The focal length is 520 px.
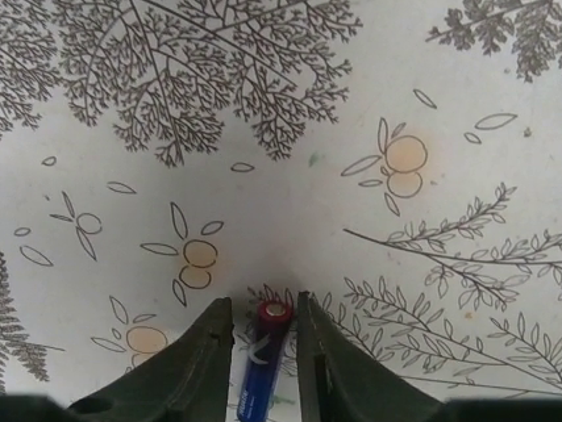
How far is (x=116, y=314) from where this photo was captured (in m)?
0.153

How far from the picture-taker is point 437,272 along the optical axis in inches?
5.63

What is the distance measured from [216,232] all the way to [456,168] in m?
0.064

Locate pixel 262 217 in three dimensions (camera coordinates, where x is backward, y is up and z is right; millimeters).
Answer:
(-138, -2, -5)

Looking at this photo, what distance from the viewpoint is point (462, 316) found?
5.85 inches

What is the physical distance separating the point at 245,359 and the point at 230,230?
4.5 centimetres

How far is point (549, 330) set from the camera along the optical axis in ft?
0.491

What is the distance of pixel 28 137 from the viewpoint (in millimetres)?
131

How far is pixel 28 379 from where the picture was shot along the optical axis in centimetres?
16.6

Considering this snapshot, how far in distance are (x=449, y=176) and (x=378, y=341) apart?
0.054m

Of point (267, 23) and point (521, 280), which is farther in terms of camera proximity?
point (521, 280)

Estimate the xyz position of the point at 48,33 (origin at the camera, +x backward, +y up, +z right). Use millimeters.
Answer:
(-121, 41, -54)

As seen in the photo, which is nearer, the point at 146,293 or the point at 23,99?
the point at 23,99

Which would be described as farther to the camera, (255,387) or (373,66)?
(255,387)

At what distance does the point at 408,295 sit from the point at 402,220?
2.4cm

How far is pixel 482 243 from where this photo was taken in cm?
13.9

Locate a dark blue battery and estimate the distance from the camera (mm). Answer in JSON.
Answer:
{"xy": [263, 371], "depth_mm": 149}

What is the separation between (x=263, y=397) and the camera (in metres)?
0.153
